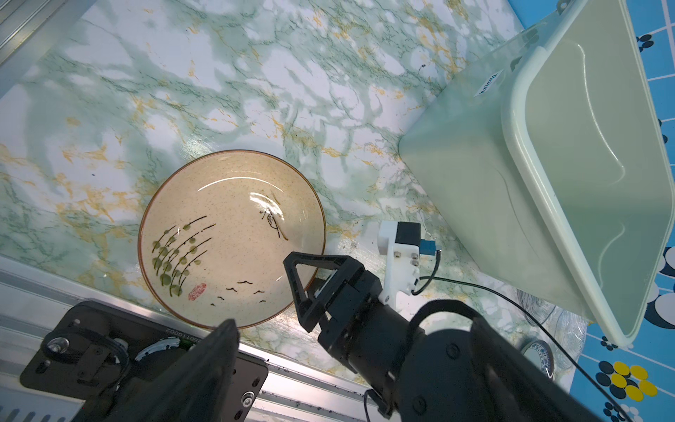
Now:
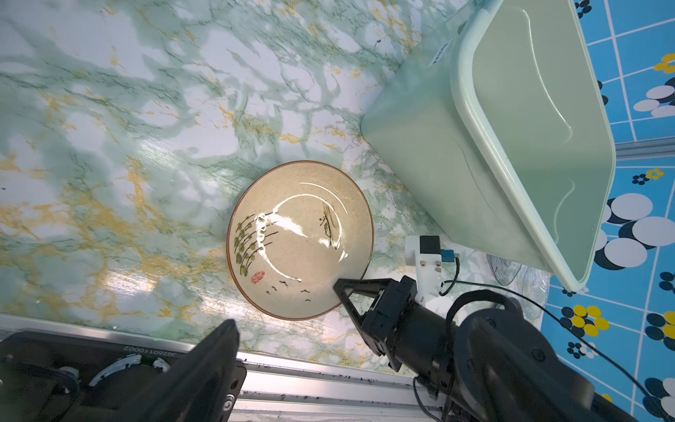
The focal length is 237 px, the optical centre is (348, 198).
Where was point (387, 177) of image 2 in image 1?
[420, 198]
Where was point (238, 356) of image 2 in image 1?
[261, 355]
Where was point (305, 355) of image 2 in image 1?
[323, 366]
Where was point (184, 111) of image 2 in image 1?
[242, 120]
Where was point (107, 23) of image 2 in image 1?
[190, 40]
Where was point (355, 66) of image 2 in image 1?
[398, 88]
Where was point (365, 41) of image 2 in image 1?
[410, 65]
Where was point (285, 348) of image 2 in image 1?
[305, 355]
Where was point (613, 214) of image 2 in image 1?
[667, 265]
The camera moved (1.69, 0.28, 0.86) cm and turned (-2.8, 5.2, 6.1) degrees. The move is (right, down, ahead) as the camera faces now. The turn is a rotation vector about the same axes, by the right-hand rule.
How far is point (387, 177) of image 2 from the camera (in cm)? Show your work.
Same point in image 1: (420, 198)
Lens distortion: small
Without the rotation = (420, 198) rotated by (2.8, -5.2, -6.1) degrees = (396, 180)
Parallax in x = 396 − 387 = 9 px, too small to triangulate
Estimated depth ≈ 39.5 cm
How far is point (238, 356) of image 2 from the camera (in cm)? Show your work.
Same point in image 1: (261, 355)
Lens distortion: small, but non-square pixels can throw off triangulation
Estimated depth ≈ 28.1 cm
